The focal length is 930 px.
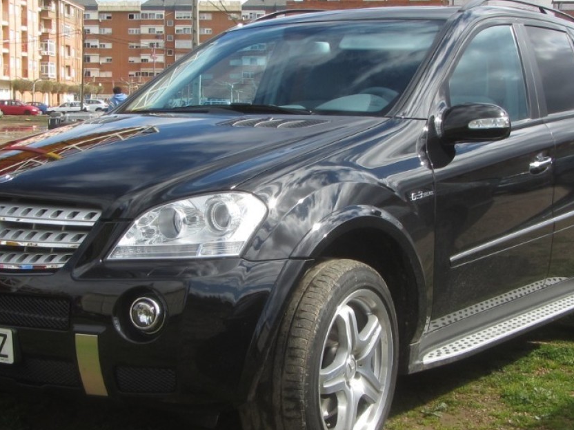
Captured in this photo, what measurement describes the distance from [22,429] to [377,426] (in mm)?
1422

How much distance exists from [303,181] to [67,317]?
0.89 m

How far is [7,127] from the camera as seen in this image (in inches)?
1612

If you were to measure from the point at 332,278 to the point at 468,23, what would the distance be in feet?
5.68

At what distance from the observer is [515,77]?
4.53 metres

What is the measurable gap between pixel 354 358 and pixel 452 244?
74cm

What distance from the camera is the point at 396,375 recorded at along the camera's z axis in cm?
350

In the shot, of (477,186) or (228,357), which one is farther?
(477,186)

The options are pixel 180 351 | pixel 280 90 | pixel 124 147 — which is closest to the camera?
pixel 180 351

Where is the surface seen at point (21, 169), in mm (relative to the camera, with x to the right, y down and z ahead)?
(-945, -161, 3298)

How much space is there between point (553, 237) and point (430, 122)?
109cm

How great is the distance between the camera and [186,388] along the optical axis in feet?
9.32

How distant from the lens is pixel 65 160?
3.34m

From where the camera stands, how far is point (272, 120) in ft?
12.5

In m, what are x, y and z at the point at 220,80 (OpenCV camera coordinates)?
(-0.32, -0.65, 4.50)

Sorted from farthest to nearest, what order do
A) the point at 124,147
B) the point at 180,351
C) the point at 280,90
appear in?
1. the point at 280,90
2. the point at 124,147
3. the point at 180,351

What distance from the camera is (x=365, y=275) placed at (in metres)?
3.24

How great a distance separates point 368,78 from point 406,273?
951 mm

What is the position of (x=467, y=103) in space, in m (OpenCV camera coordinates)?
(0.72, -0.45, 3.76)

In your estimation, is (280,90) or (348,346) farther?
(280,90)

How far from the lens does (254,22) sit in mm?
5072

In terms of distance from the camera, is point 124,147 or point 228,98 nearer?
point 124,147

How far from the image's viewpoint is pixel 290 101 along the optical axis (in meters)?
4.11
